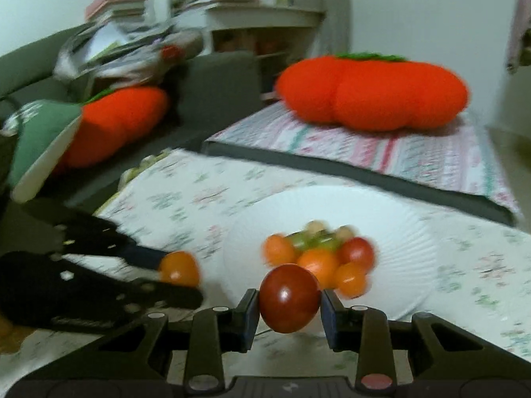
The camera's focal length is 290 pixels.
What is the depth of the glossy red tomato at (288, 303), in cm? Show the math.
True span ≈ 3.6 cm
Edge pixels: (285, 333), (293, 263)
Apparent span = √((293 - 285)² + (333 - 263)²) = 70 px
Distance from the camera = focal length × true span / apparent span = 290 × 3.6 / 70 = 14.9 cm
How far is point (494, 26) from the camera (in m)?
1.082
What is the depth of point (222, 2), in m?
0.906
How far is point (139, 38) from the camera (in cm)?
54.9
